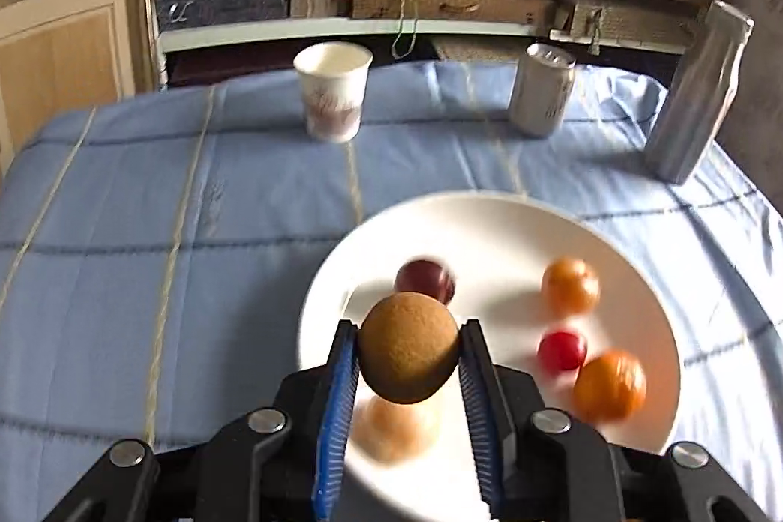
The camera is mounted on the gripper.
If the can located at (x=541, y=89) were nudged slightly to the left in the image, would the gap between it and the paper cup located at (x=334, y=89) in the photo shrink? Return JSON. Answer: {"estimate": "yes"}
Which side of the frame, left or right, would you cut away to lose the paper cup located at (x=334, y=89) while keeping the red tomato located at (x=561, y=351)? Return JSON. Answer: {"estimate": "left"}
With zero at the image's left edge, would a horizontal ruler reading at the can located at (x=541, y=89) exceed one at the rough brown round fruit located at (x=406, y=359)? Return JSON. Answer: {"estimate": "yes"}
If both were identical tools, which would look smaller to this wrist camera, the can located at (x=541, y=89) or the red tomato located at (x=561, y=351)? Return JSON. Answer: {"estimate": "the can"}
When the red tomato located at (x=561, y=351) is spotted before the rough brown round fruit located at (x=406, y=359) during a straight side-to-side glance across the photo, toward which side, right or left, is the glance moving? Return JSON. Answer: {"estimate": "left"}
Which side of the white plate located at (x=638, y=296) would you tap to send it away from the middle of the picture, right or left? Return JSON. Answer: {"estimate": "left"}
